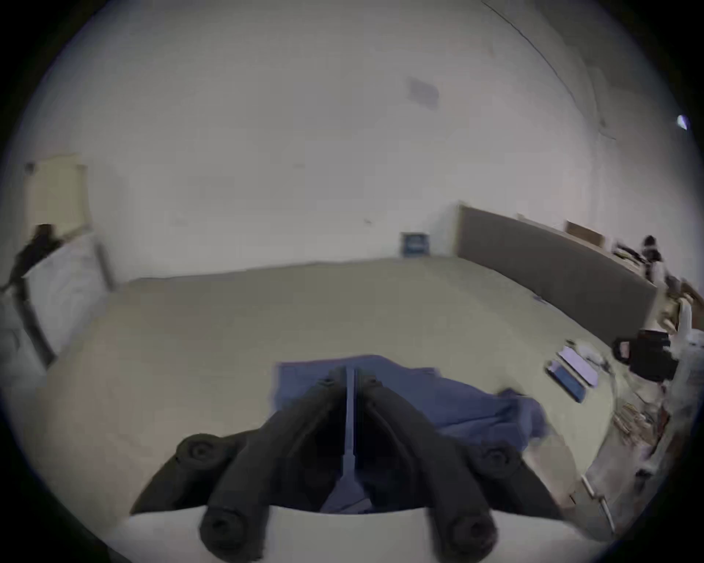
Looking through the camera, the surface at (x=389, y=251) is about 1.165 meters away.
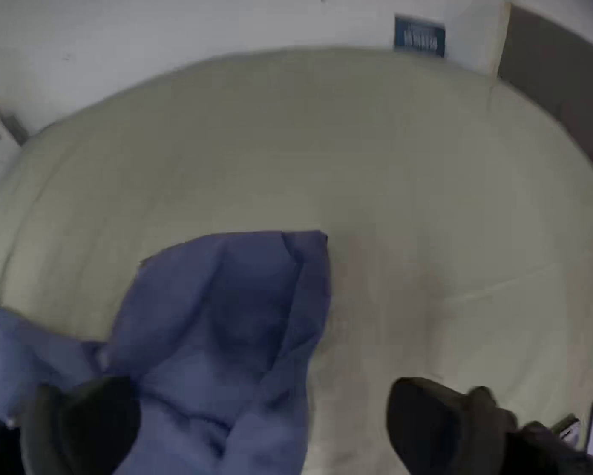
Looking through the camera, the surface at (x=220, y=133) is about 0.279 meters away.
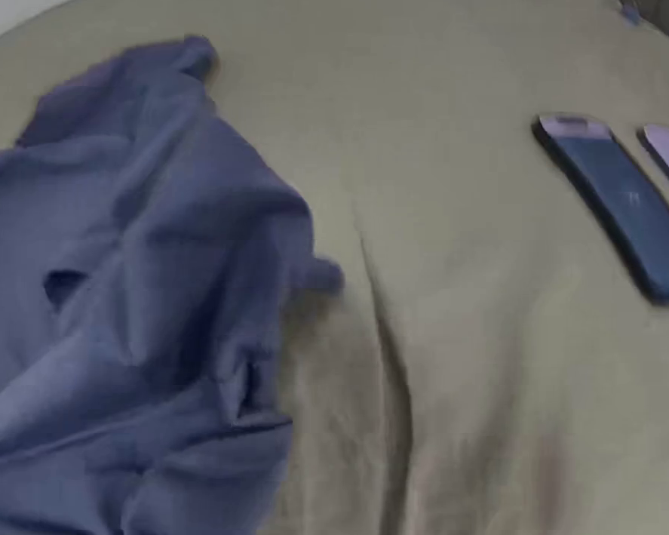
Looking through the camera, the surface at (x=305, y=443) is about 0.157 meters away.
